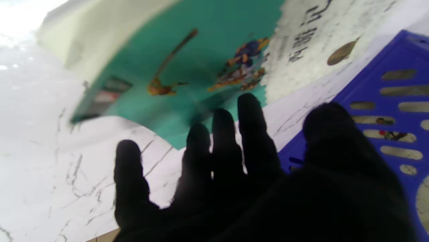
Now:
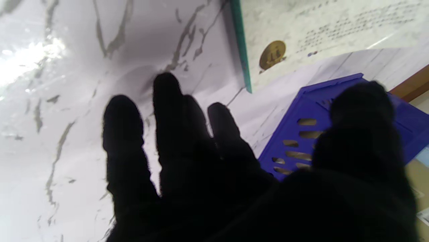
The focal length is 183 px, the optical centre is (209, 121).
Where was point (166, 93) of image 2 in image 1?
moved
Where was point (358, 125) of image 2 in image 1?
on the gripper
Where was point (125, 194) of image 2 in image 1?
on the gripper
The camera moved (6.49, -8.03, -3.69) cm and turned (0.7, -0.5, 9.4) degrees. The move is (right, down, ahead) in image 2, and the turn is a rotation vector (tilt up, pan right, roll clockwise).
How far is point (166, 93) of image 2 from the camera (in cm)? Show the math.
Match in image 1: it moved, so can't triangulate
Estimated depth: about 10.3 cm
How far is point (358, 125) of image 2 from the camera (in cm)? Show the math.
Match in image 1: it moves with the camera, so can't triangulate
Estimated depth: about 6.1 cm
